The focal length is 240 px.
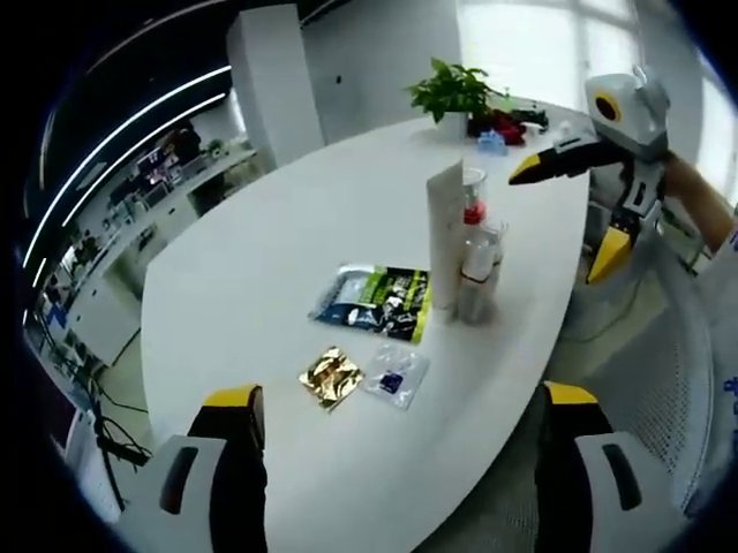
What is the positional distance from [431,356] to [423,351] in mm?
11

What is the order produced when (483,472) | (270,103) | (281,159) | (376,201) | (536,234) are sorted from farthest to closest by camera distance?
(281,159), (270,103), (376,201), (536,234), (483,472)

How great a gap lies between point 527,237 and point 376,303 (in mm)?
295

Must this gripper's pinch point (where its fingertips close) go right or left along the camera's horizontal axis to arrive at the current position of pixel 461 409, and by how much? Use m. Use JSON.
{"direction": "right", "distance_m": 0.075}

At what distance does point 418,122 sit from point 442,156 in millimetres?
764

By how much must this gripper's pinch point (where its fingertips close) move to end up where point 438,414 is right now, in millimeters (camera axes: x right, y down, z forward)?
(50, 84, 101)

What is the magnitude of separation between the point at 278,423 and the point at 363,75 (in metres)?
3.13

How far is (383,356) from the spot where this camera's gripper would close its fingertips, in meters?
0.16

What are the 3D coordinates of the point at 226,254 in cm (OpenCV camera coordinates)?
(-41.2, -7.5, 50.3)

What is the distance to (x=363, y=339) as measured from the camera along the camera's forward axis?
0.30 m

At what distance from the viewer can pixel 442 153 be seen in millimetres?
752

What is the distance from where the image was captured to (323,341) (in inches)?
12.00

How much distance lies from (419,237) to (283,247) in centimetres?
27.9

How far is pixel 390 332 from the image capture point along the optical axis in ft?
0.99

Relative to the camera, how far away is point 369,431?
0.22 metres

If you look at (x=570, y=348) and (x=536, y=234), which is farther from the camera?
(x=536, y=234)

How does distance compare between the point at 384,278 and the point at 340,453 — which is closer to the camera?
the point at 340,453

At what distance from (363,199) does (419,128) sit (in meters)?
0.87

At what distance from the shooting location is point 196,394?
25.5cm

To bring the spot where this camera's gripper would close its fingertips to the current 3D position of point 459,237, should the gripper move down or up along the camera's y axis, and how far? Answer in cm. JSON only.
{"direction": "up", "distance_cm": 9.3}

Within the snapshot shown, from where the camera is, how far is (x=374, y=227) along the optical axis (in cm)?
46.7

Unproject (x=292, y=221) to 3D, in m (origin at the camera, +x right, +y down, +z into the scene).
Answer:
(-0.242, -0.151, 0.542)

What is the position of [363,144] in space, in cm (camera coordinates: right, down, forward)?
(-13.1, -63.3, 97.6)

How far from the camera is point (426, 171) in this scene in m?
0.65

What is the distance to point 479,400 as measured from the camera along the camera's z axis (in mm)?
227

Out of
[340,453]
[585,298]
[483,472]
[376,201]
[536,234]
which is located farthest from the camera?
[376,201]

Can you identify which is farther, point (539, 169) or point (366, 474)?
point (539, 169)
